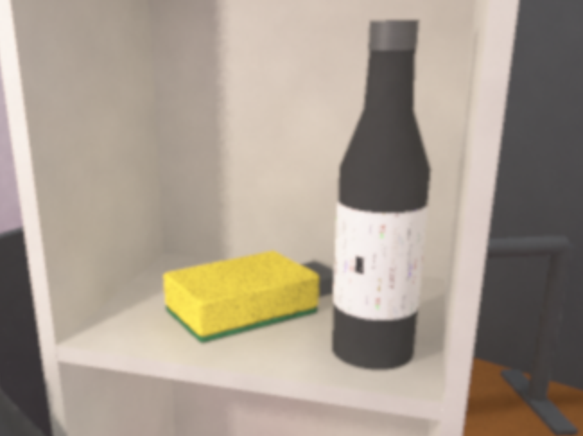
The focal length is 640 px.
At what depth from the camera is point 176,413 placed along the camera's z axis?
0.74 meters

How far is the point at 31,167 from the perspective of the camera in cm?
43.8

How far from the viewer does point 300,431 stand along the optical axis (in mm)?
709

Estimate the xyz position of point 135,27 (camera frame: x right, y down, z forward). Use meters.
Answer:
(-0.142, -0.171, 0.584)

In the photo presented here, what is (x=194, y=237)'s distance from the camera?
0.67 m

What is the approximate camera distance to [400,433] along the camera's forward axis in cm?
68.2

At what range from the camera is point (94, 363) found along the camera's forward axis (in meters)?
0.48

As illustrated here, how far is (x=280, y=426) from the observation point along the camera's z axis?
713 mm

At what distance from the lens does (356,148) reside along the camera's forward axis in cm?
43.0

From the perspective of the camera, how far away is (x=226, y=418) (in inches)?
28.59
